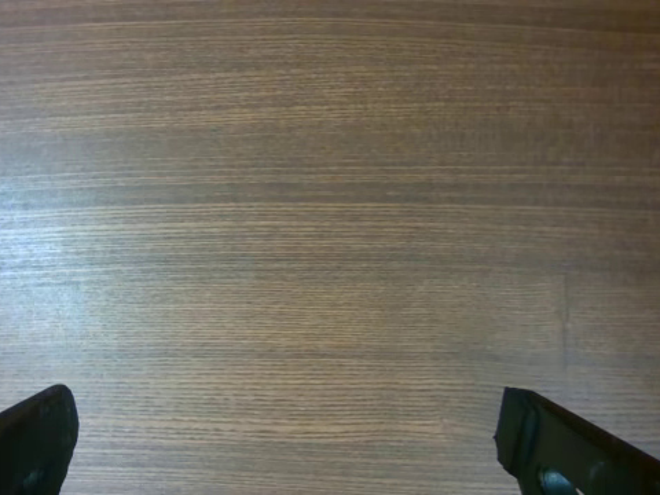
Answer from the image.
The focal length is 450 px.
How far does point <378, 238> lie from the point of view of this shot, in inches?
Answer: 11.6
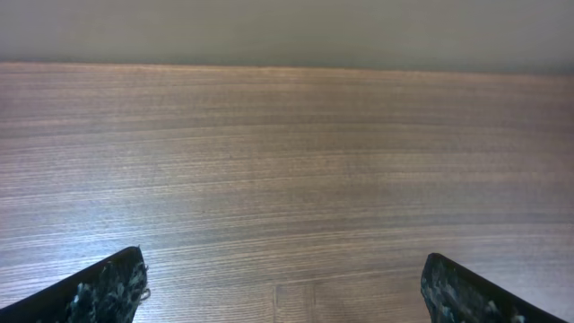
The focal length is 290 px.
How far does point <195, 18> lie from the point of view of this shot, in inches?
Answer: 13.8
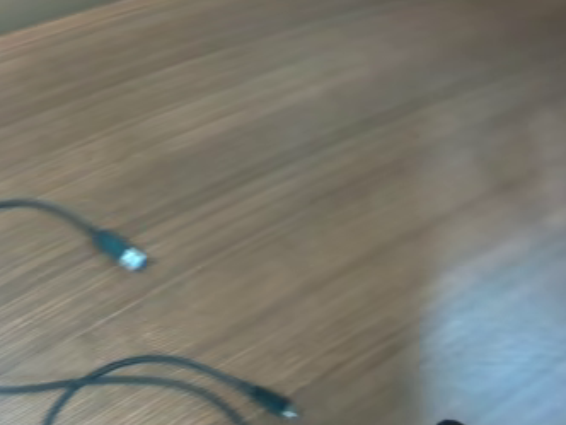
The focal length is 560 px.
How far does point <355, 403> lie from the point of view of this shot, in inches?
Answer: 14.7
